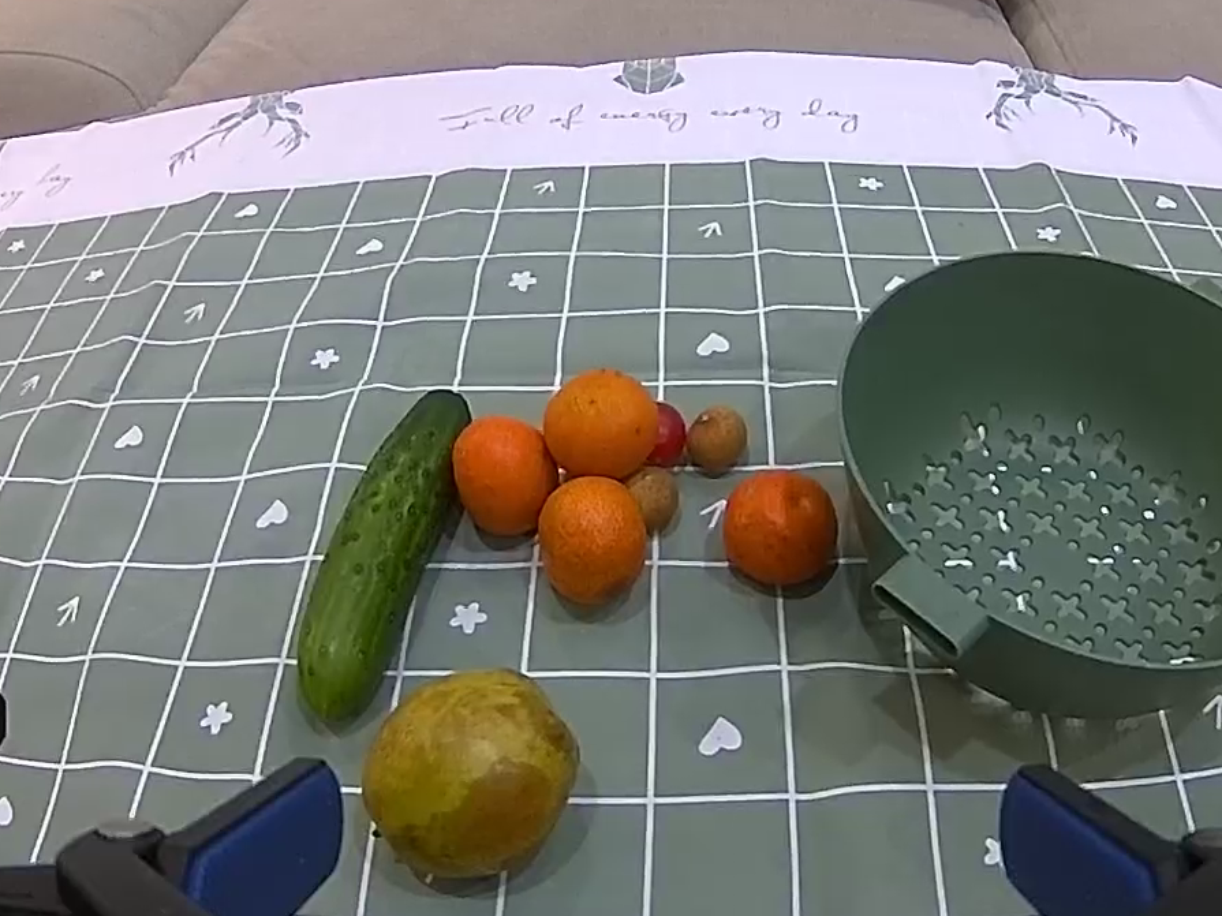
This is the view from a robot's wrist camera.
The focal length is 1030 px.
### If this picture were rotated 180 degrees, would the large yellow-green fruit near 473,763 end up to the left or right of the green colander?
right

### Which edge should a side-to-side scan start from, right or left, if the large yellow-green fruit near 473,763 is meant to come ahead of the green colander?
left

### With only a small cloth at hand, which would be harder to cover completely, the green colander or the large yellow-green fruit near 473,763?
the green colander

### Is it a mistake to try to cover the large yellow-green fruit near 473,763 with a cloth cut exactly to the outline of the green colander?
no

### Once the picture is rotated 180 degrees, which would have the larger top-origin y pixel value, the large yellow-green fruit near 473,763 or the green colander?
the green colander

